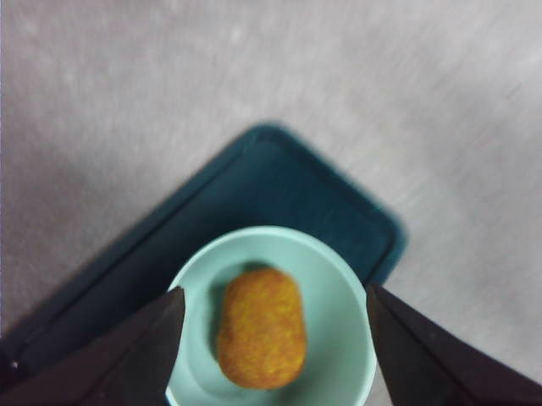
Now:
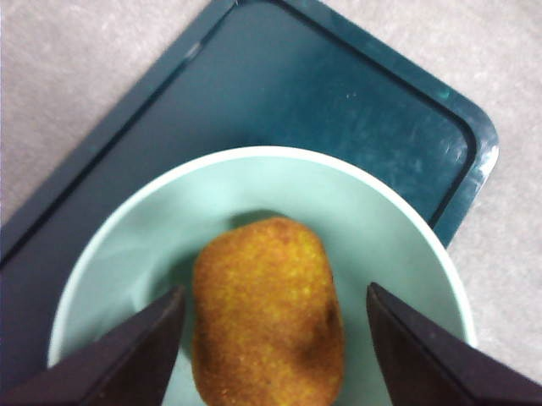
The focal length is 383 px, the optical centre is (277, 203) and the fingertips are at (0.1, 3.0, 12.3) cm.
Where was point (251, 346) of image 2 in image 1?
[257, 334]
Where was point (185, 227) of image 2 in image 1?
[219, 268]
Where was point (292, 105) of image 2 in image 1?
[285, 202]
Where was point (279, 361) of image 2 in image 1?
[271, 344]
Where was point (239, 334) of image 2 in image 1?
[250, 327]
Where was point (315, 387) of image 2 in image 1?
[290, 362]
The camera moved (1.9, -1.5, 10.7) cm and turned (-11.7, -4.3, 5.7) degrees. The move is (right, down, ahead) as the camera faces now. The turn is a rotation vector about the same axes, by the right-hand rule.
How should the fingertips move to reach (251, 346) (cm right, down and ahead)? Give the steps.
In image 1: (257, 334)
Lens distortion: small
Corrected for the turn = (257, 334) rotated by (11.7, 4.3, -5.7) degrees = (295, 251)
Disparity in y = 251 - 346 = -95 px
Pixels from centre = 251 - 203 = 48 px
Depth = (focal length * move down - pixels from centre * move ahead) / disparity = (383 * (-1.5) - 48 * 10.7) / (-95) = (-574.5 - 513.6) / (-95) = -1088.1 / (-95) = 11.5 cm
Right of the camera = (x - centre x) * depth / focal length = (251 - 277) * 11.5 / 383 = -0.8 cm
Down from the camera = (y - centre y) * depth / focal length = (346 - 203) * 11.5 / 383 = 4.3 cm
From the fingertips = (right, down, depth) - fingertips = (-0.8, 4.3, 11.5) - (0.1, 3.0, 12.3) = (-0.9, 1.3, -0.8) cm
Between the fingers? yes
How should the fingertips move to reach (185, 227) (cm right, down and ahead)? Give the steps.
In image 1: (219, 268)
Lens distortion: small
Corrected for the turn = (219, 268) rotated by (11.7, 4.3, -5.7) degrees = (252, 193)
Disparity in x = 252 - 185 = 67 px
Pixels from centre = 252 - 277 = -25 px
Depth = (focal length * move right - pixels from centre * move ahead) / disparity = (383 * 1.9 - (-25) * 10.7) / 67 = (727.7 - (-267.5)) / 67 = 995.2 / 67 = 14.9 cm
Right of the camera = (x - centre x) * depth / focal length = (185 - 277) * 14.9 / 383 = -3.6 cm
Down from the camera = (y - centre y) * depth / focal length = (227 - 203) * 14.9 / 383 = 0.9 cm
From the fingertips = (right, down, depth) - fingertips = (-3.6, 0.9, 14.9) - (0.1, 3.0, 12.3) = (-3.7, -2.1, 2.6) cm
Between the fingers? no
